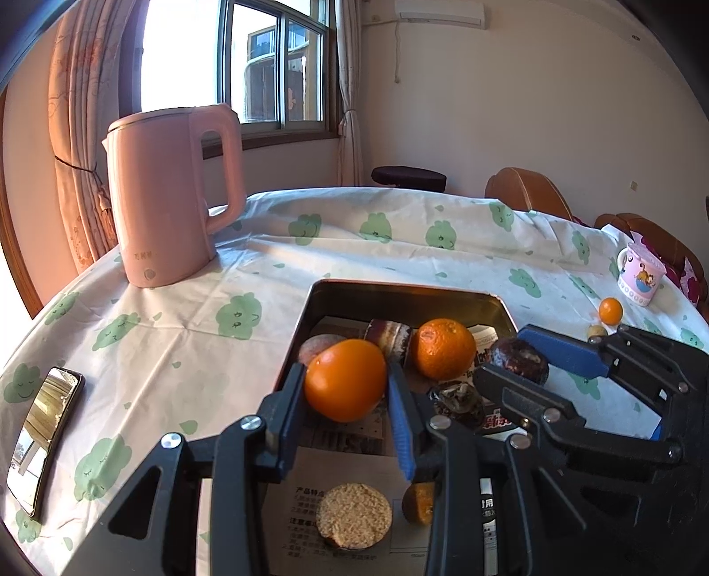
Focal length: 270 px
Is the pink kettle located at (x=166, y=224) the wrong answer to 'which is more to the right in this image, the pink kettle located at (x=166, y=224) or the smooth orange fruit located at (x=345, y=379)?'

Yes.

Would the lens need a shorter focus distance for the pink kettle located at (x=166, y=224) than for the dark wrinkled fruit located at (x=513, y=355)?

No.

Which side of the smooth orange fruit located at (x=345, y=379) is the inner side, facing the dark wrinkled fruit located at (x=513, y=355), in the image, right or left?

Right.

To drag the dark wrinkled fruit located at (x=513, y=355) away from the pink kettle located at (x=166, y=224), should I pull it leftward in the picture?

No.

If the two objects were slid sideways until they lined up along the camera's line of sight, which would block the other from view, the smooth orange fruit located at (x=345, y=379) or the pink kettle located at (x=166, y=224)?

The smooth orange fruit.

